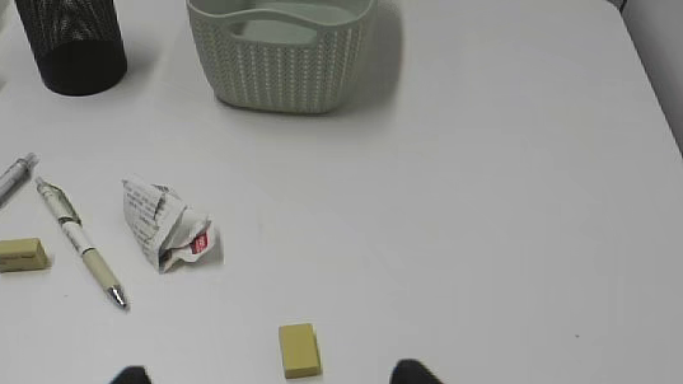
The yellow eraser located at (296, 337) length? I need it in centimeters. Answer: ~3.4 cm.
What gripper opening do I need for the yellow eraser located at (296, 337)? I need it in centimeters. Answer: ~2.1 cm.
Depth to the yellow eraser located at (296, 337), please. I need it in centimeters. Answer: ~38.3 cm.
